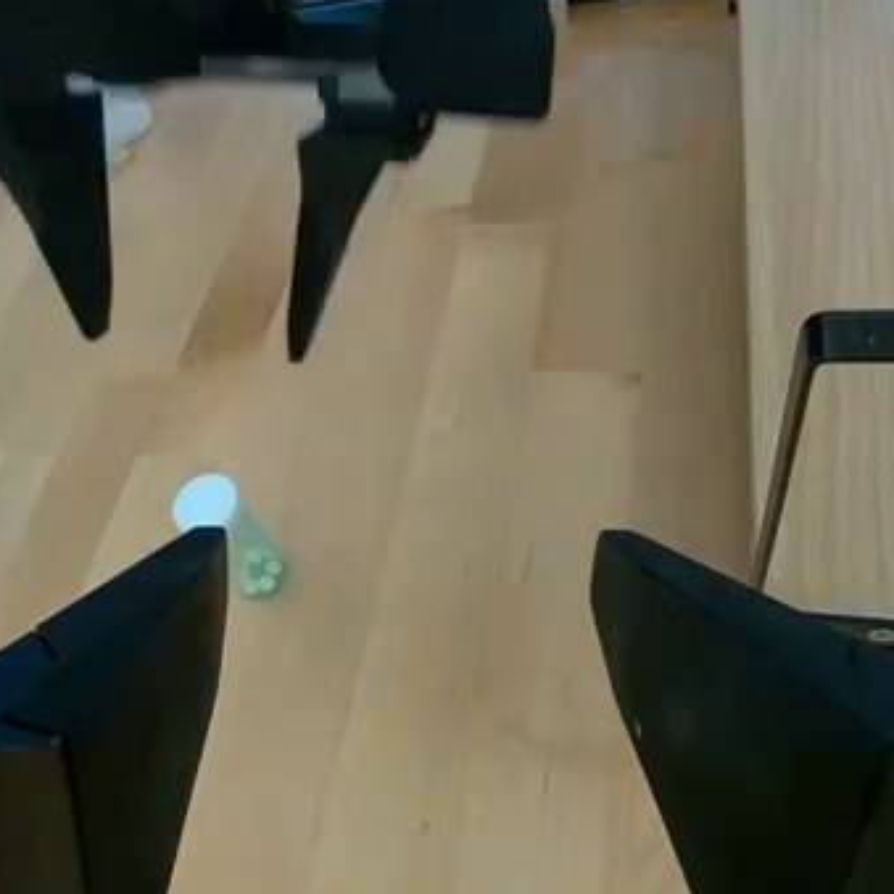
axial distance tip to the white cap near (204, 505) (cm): 19.8
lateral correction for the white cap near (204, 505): left
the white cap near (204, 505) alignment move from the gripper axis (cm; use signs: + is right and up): (-5.9, -8.1)
